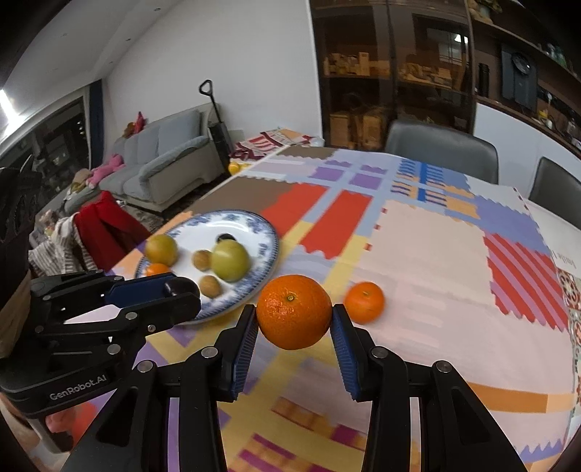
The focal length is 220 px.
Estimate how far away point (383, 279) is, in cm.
24.3
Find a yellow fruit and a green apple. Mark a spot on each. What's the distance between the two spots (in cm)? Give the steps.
Yellow fruit: pixel (160, 249), depth ≈ 26.5 cm
Green apple: pixel (231, 259), depth ≈ 24.1 cm
Offset across the image ≈ 11.2 cm
Depth offset = 26.5 − 24.1 = 2.4 cm
Straight-line distance = √(offset across the image² + depth offset²) = √(11.2² + 2.4²) = 11.5 cm
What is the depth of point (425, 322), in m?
0.19
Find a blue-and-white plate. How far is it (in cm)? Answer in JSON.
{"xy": [198, 233], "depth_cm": 34.0}
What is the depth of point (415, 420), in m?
0.12
